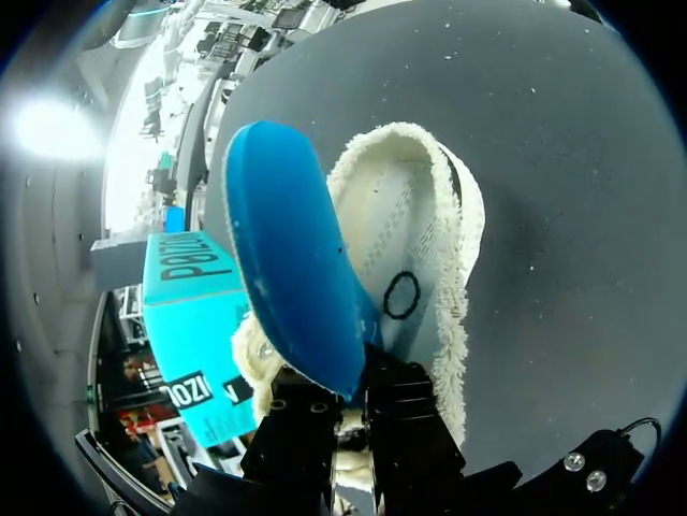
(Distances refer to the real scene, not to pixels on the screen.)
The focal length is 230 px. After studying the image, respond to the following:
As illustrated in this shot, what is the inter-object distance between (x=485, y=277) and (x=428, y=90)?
12.6 cm

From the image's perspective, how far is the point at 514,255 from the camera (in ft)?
0.314

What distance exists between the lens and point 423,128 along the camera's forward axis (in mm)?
121

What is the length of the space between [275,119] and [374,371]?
29.5 centimetres

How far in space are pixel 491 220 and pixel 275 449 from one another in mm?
137

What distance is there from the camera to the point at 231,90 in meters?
0.790

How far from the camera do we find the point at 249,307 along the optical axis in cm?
25.7

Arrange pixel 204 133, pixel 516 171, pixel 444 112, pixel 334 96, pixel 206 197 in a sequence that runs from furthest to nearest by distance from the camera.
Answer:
pixel 204 133 → pixel 206 197 → pixel 334 96 → pixel 444 112 → pixel 516 171

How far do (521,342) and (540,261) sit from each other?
45mm

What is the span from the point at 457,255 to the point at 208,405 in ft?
1.132

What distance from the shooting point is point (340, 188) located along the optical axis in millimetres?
121

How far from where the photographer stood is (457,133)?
10.7cm

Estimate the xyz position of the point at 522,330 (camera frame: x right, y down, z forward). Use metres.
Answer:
(0.094, 0.036, 0.094)

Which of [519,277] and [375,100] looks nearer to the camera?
[519,277]

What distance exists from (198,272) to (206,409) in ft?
0.641

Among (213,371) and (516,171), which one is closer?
(516,171)

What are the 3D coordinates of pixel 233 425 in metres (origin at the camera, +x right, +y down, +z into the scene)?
(-0.189, 0.262, 0.265)

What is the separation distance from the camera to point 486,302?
108 mm

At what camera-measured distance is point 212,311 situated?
0.716ft

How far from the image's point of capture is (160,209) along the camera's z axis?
3584 mm

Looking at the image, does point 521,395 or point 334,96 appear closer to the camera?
point 521,395

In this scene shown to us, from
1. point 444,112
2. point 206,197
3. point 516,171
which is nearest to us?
point 516,171

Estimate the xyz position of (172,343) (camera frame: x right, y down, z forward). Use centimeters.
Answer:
(-19.5, 8.7, 18.2)
